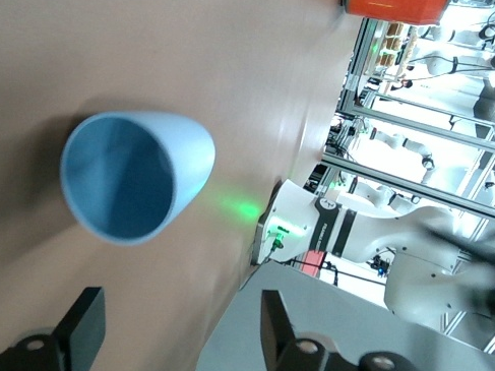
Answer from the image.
The fingertips would draw level with the cup at pixel (133, 167) after a forward move of 0.101 m.
In the left-right direction, the cup at pixel (133, 167) is displaced from the claw by 0.038 m to the left.
